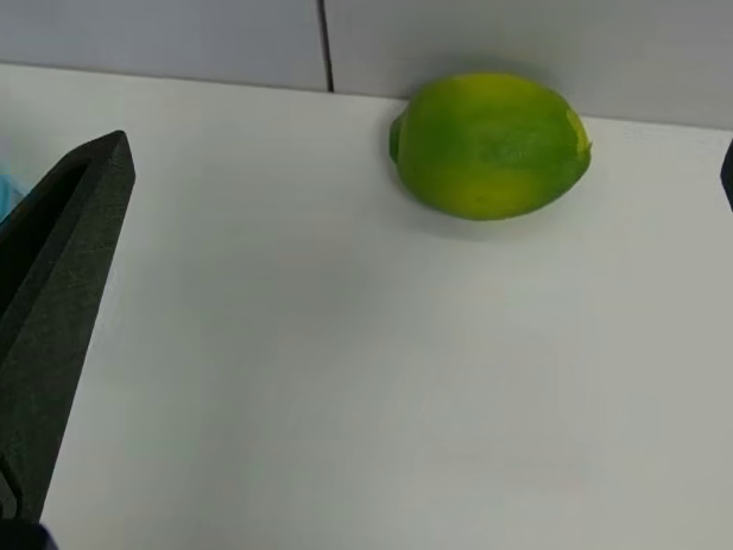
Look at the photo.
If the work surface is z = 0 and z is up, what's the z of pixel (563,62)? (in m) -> 0.049 meters
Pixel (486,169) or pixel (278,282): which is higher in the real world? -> pixel (486,169)
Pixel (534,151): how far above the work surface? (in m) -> 0.061 meters
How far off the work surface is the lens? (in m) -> 0.345 meters
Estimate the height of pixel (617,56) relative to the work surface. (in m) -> 0.058 meters
